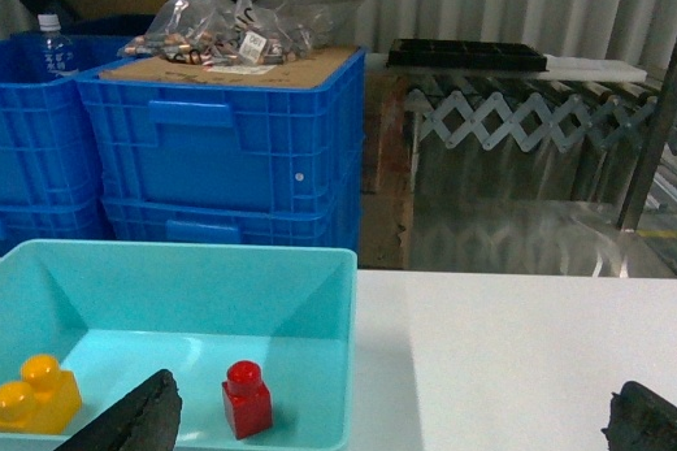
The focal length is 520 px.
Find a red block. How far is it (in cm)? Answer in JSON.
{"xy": [247, 402], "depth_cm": 39.2}
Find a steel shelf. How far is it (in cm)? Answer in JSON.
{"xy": [668, 100], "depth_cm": 116.1}
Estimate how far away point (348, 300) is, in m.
0.444
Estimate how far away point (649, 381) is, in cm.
49.2
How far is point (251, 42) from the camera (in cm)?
79.3
